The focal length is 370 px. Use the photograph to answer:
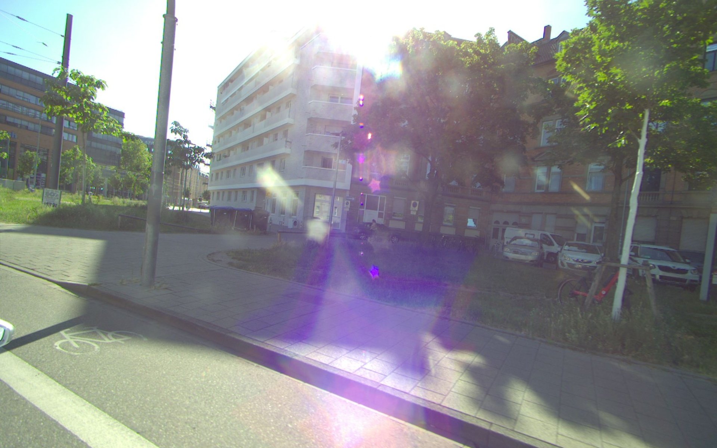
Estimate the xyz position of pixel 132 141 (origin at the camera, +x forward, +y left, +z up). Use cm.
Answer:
(1652, 1022, 400)

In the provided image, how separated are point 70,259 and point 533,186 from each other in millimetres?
31317

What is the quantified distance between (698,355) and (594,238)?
25.3m

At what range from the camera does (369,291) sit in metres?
7.18

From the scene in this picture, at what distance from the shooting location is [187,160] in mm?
23509

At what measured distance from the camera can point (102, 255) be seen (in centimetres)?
863

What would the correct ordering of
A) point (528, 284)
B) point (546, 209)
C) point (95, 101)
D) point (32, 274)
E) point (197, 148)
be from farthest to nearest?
point (546, 209) > point (197, 148) > point (95, 101) > point (528, 284) > point (32, 274)

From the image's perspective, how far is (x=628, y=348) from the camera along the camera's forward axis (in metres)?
5.04

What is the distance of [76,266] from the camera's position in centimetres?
742

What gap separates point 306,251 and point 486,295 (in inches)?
283

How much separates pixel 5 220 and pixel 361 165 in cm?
1545

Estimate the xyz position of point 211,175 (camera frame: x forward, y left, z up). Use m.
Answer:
(64.24, 25.95, 9.81)

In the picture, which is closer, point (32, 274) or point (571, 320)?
point (571, 320)

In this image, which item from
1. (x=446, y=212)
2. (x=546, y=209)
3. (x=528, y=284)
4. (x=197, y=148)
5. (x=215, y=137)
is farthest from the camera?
(x=215, y=137)

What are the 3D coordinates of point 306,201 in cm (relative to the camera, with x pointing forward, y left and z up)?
(3332, 483, 286)

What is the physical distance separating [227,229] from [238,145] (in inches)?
1350

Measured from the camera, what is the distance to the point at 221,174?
191 ft

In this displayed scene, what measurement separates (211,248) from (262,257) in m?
2.34

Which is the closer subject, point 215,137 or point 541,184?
point 541,184

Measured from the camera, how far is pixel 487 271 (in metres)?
13.3

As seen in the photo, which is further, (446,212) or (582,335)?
(446,212)

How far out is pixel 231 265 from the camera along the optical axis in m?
8.83

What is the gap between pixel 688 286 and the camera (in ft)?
41.6
